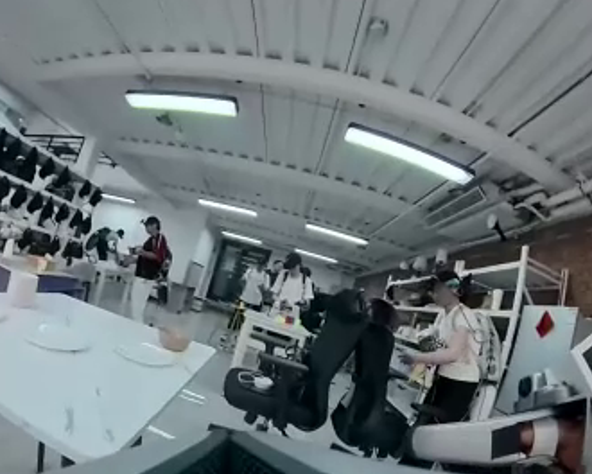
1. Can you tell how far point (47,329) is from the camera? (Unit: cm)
I'd say 43.0 centimetres.
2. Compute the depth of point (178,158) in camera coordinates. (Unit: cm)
It's roughly 412.2 centimetres from the lens.
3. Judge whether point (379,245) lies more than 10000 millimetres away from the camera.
nope
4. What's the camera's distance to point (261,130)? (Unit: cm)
Close to 330.5 centimetres.
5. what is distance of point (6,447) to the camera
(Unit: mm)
It's roughly 476 millimetres from the lens.
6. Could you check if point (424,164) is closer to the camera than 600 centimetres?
yep
